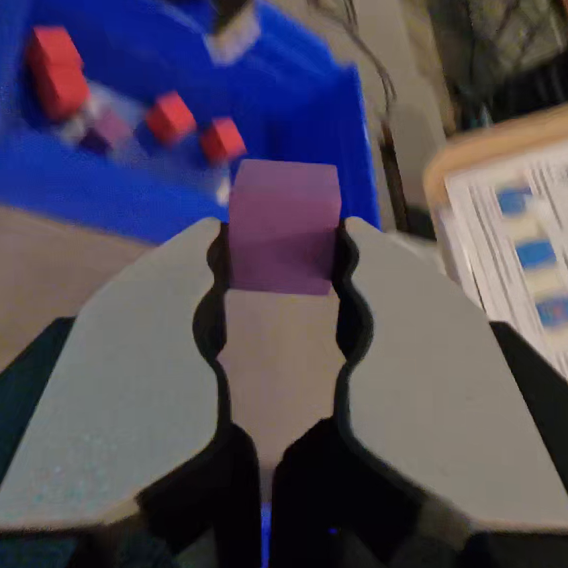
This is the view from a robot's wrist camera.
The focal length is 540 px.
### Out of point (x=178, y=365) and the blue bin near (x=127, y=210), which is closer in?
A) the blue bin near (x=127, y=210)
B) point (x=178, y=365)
B

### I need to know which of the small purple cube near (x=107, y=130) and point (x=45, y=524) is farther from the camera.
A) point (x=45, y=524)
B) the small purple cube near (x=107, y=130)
B

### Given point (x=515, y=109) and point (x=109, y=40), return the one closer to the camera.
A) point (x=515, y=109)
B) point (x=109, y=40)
B

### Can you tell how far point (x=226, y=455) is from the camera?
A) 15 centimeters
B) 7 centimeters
B

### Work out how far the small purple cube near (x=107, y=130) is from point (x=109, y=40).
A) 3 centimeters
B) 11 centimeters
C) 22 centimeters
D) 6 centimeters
B

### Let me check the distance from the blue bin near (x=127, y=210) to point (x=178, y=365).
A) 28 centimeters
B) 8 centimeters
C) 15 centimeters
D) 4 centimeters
A

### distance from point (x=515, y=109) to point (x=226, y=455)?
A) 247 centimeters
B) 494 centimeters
A

